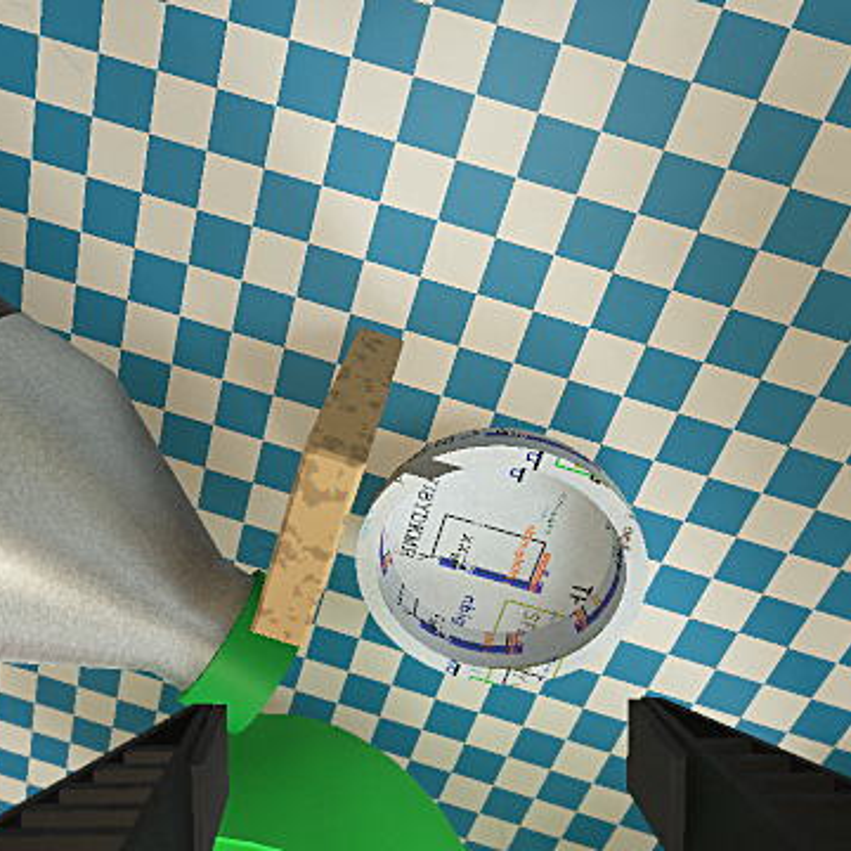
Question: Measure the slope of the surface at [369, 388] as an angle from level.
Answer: 90 degrees.

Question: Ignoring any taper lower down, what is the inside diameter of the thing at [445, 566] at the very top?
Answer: 52mm.

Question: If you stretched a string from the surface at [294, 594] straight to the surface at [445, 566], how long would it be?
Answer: 62mm.

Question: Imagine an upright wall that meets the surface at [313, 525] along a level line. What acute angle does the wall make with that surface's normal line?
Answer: 0 degrees.

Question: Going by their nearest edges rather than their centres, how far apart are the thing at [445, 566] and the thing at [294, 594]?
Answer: 4mm.

